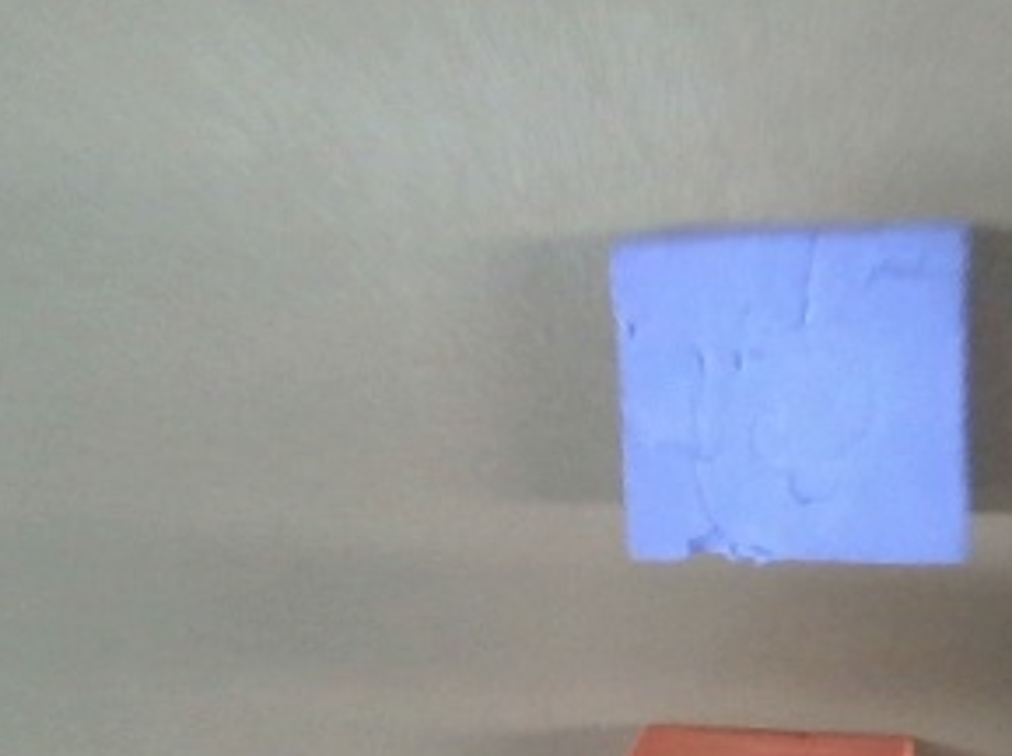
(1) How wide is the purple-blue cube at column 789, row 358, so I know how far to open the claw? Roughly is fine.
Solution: 0.06 metres
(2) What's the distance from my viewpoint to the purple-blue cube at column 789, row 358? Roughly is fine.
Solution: 0.24 metres
